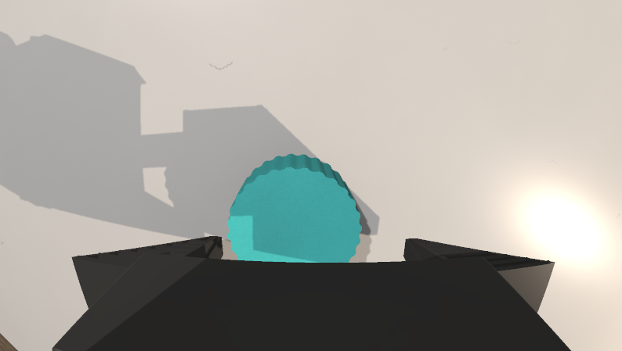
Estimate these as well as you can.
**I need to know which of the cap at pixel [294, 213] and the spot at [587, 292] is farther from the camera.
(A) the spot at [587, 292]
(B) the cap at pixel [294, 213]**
A

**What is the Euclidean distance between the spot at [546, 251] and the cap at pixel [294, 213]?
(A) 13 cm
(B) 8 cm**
A

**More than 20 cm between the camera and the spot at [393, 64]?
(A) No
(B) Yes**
A

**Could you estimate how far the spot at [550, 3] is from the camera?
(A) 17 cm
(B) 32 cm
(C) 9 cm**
C

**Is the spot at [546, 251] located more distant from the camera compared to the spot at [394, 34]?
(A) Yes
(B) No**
A

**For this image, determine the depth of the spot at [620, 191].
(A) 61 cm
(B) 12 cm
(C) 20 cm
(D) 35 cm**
B

